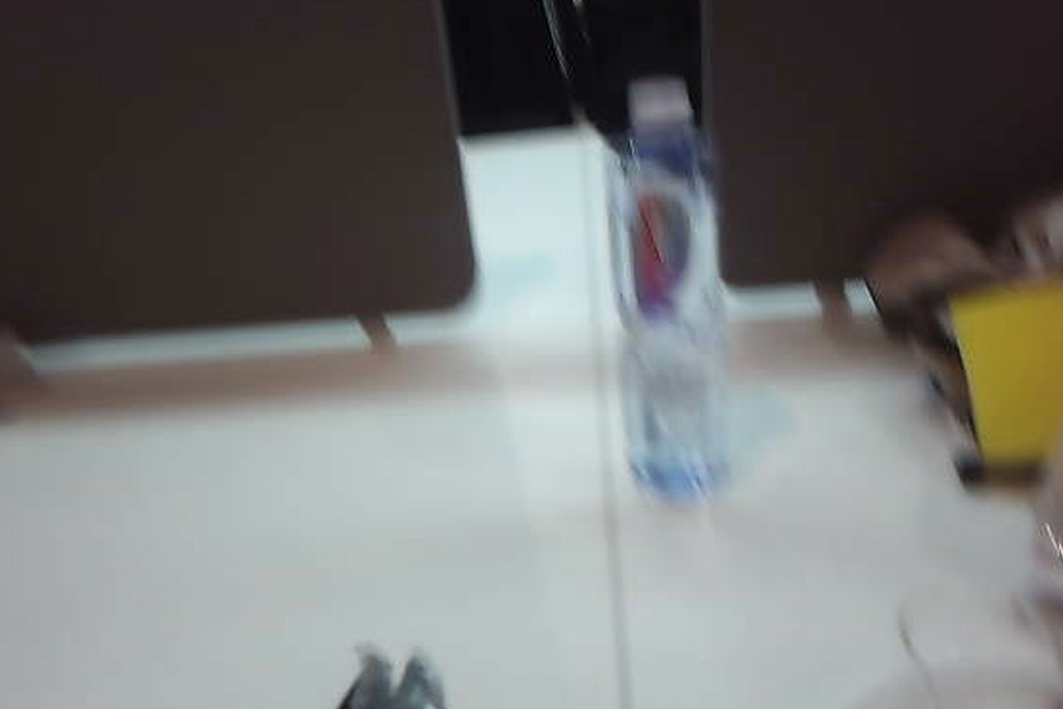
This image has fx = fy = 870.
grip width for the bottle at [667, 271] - 6.0 cm
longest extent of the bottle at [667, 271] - 25.5 cm
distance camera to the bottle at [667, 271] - 48.2 cm
